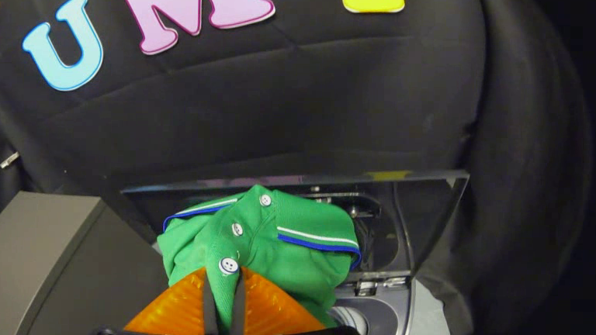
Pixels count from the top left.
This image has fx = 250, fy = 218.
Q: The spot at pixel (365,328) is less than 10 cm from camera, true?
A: no
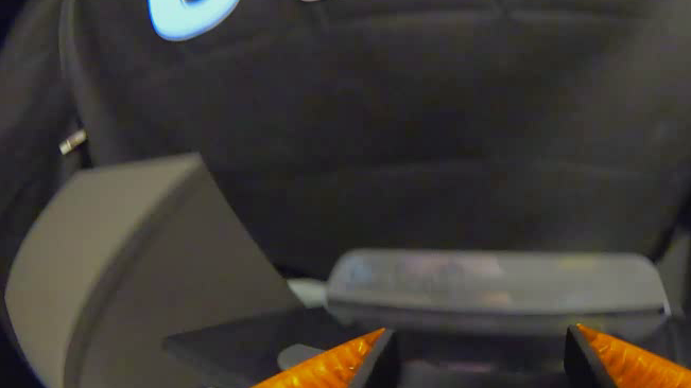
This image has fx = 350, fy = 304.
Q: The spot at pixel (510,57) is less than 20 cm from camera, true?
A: no
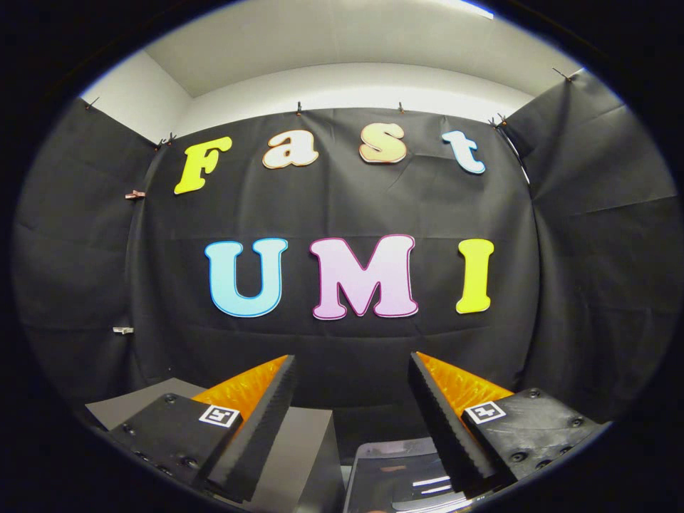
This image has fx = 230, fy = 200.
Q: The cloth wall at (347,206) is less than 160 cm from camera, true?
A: yes
